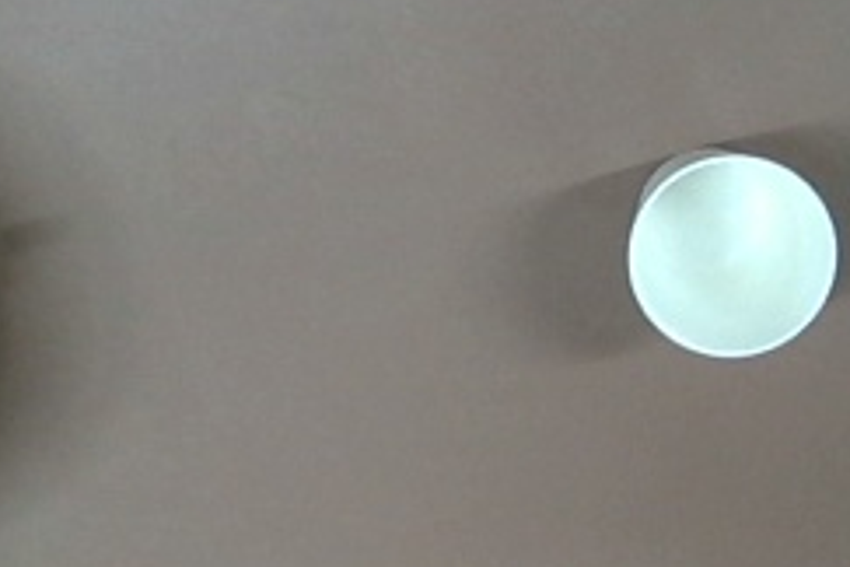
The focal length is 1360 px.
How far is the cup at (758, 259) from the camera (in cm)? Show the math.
Real size ≈ 7.6 cm
Edge pixels: (630, 241), (834, 270)
Size in the image = √((834 − 630)² + (270 − 241)²) = 206 px
Distance from the camera = focal length × real size / size in the image = 1360 × 7.6 / 206 = 50.2 cm
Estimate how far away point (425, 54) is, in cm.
57.3
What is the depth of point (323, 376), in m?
0.612
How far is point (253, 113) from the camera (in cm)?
58.3
